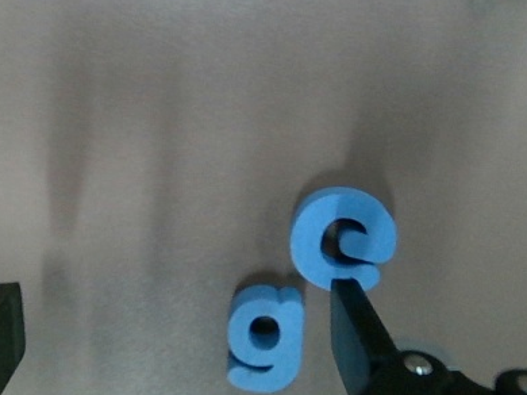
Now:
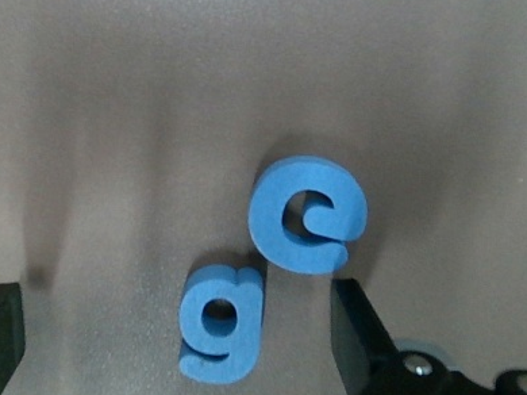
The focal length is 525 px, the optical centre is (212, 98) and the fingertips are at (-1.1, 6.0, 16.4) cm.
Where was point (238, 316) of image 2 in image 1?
[281, 331]
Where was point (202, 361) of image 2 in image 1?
[249, 372]
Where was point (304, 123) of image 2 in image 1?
[337, 158]
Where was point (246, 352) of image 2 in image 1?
[289, 364]
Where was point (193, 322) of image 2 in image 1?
[241, 337]
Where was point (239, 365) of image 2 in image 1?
[283, 376]
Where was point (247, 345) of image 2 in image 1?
[290, 357]
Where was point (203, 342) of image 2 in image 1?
[250, 355]
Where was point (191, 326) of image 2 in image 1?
[239, 341]
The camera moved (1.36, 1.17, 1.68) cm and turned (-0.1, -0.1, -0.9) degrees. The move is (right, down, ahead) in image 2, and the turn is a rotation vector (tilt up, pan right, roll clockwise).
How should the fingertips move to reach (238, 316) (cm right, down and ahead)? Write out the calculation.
Same point in image 1: (281, 331)
Lens distortion: small
Without the rotation = (281, 331) rotated by (0.1, 0.1, 0.9) degrees = (278, 331)
Disparity in x = 278 − 238 = 40 px
Pixels from centre = 278 − 212 = 66 px
Depth = (focal length × move right − pixels from centre × move ahead) ÷ disparity = (525 × 1.36 − 66 × 1.68) ÷ 40 = (714 − 110.88) ÷ 40 = 603.12 ÷ 40 = 15.1 cm
Right of the camera = (x − centre x) × depth ÷ focal length = (238 − 212) × 15.1 ÷ 525 = 0.7 cm
Down from the camera = (y − centre y) × depth ÷ focal length = (316 − 98) × 15.1 ÷ 525 = 6.3 cm
Offset = (right, down, depth) − fingertips = (0.7, 6.3, 15.1) − (-1.1, 6.0, 16.4) = (1.8, 0.3, -1.3) cm
Between the fingers? yes
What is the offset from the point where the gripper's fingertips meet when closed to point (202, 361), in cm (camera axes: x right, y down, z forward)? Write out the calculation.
Same point in image 1: (249, 372)
Lens distortion: small
Without the rotation = (249, 372) rotated by (0.1, 0.1, 0.9) degrees = (246, 371)
Disparity in x = 246 − 202 = 44 px
Pixels from centre = 246 − 212 = 34 px
Depth = (focal length × move right − pixels from centre × move ahead) ÷ disparity = (525 × 1.36 − 34 × 1.68) ÷ 44 = (714 − 57.12) ÷ 44 = 656.88 ÷ 44 = 14.9 cm
Right of the camera = (x − centre x) × depth ÷ focal length = (202 − 212) × 14.9 ÷ 525 = -0.3 cm
Down from the camera = (y − centre y) × depth ÷ focal length = (361 − 98) × 14.9 ÷ 525 = 7.5 cm
Offset = (right, down, depth) − fingertips = (-0.3, 7.5, 14.9) − (-1.1, 6.0, 16.4) = (0.8, 1.5, -1.5) cm
Between the fingers? maybe
